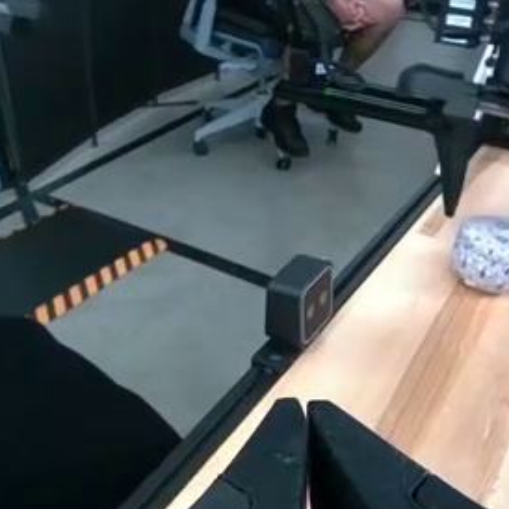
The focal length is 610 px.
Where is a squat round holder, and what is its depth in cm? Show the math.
Location: (495, 249)
Edges: (483, 290), (506, 221)
Apparent size = sqrt((506 - 483)^2 + (290 - 221)^2) = 73 px
Physical size: about 5.8 cm
Distance = focal length * physical size / apparent size = 610 * 5.8 / 73 = 48.5 cm
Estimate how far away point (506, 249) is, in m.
0.445
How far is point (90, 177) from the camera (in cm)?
246.4
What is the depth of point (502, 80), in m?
0.413
